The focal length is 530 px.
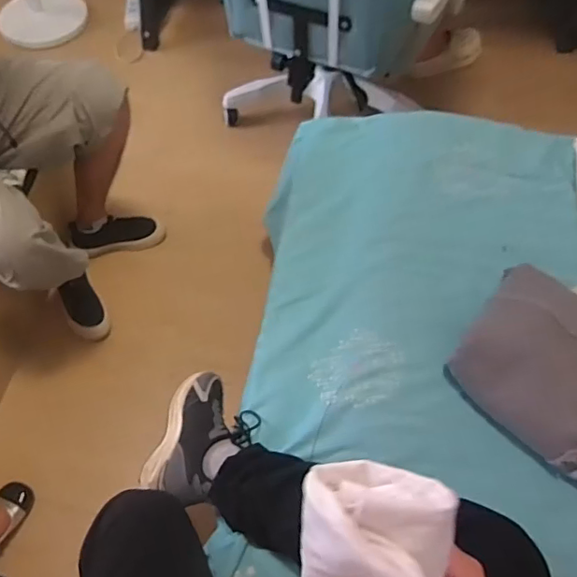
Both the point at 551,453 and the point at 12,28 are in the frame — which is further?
the point at 12,28

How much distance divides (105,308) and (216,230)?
384mm

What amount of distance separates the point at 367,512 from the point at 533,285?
2.148 feet

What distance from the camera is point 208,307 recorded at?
1368 mm

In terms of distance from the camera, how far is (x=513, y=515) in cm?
83.1

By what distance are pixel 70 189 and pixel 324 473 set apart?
122.2cm

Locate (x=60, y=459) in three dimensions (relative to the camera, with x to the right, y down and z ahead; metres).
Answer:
(-0.557, 0.417, 1.176)

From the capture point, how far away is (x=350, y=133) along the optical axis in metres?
1.355

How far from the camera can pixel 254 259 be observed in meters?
1.443

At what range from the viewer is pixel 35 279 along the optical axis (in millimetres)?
977

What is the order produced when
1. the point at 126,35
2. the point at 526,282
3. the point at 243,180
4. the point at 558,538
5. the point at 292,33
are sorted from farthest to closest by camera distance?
the point at 126,35
the point at 243,180
the point at 292,33
the point at 526,282
the point at 558,538

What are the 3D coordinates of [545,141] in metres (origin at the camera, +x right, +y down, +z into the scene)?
(0.553, -0.312, 1.378)

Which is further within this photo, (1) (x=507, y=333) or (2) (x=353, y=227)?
(2) (x=353, y=227)

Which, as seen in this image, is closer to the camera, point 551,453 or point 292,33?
point 551,453

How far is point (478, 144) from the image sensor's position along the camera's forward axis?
1319 millimetres

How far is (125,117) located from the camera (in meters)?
1.275

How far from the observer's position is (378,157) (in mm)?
1262

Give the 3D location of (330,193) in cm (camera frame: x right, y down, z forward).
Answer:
(7.7, -19.7, 123.5)

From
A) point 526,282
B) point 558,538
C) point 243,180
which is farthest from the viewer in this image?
point 243,180

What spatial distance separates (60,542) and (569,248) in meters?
1.207

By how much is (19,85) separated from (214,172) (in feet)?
2.533

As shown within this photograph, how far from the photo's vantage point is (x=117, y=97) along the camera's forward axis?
46.38 inches

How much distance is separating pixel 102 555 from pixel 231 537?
0.213 metres
